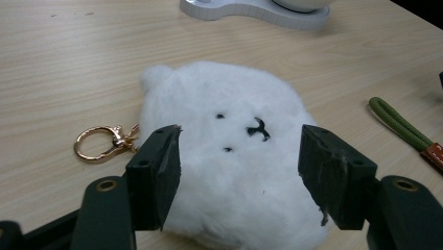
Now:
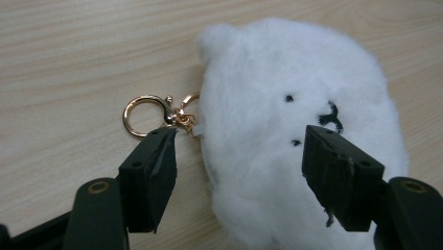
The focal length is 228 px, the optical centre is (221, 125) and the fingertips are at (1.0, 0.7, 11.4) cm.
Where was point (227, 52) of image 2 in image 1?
[162, 82]
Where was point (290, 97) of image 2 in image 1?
[221, 115]
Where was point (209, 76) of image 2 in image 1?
[147, 100]
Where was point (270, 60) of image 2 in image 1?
[200, 89]
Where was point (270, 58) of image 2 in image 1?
[200, 87]
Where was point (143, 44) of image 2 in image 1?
[99, 90]
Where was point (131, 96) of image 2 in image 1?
[84, 128]
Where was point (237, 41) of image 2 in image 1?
[172, 75]
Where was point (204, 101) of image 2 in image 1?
[141, 117]
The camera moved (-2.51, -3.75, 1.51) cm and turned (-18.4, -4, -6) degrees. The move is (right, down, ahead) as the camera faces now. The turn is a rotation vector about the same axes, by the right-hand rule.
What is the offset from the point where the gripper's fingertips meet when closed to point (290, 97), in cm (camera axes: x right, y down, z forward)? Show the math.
In image 1: (221, 115)
Lens distortion: small
Without the rotation = (221, 115) rotated by (18.4, 4, 6) degrees = (243, 39)
Shift in y = 39 − 97 = -58 px
Pixels from centre = 39 − 125 = -86 px
Depth = (focal length × move down − pixels from centre × move ahead) / shift = (228 × (-3.75) − (-86) × 1.51) / (-58) = (-855 − (-129.86)) / (-58) = -725.14 / (-58) = 12.5 cm
Right of the camera = (x − centre x) × depth / focal length = (290 − 221) × 12.5 / 228 = 3.8 cm
Down from the camera = (y − centre y) × depth / focal length = (97 − 125) × 12.5 / 228 = -1.5 cm
Offset = (right, down, depth) − fingertips = (3.8, -1.5, 12.5) − (1.0, 0.7, 11.4) = (2.8, -2.2, 1.1) cm
Is that point where the fingertips would close? no
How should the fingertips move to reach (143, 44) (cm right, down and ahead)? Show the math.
In image 1: (99, 90)
Lens distortion: small
Without the rotation = (99, 90) rotated by (18.4, 4, 6) degrees = (115, -2)
Shift in y = -2 − 44 = -46 px
Pixels from centre = -2 − 125 = -127 px
Depth = (focal length × move down − pixels from centre × move ahead) / shift = (228 × (-3.75) − (-127) × 1.51) / (-46) = (-855 − (-191.77)) / (-46) = -663.23 / (-46) = 14.4 cm
Right of the camera = (x − centre x) × depth / focal length = (143 − 221) × 14.4 / 228 = -4.9 cm
Down from the camera = (y − centre y) × depth / focal length = (44 − 125) × 14.4 / 228 = -5.1 cm
Offset = (right, down, depth) − fingertips = (-4.9, -5.1, 14.4) − (1.0, 0.7, 11.4) = (-5.9, -5.8, 3.0) cm
Is that point where the fingertips would close? no
